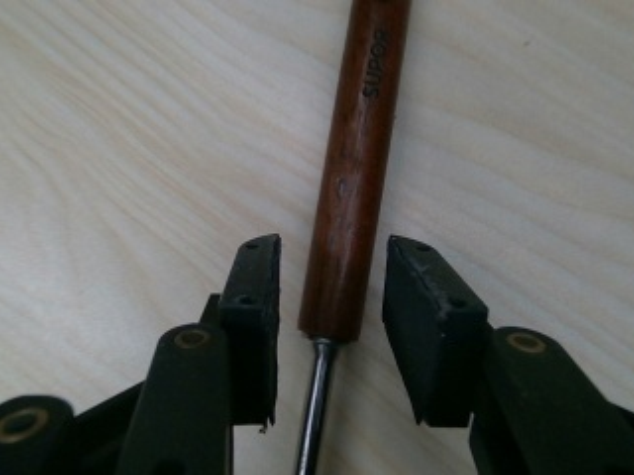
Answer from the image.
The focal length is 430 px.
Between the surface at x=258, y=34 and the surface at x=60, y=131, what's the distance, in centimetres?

about 7 centimetres

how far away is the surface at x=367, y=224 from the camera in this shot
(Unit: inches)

about 5 inches

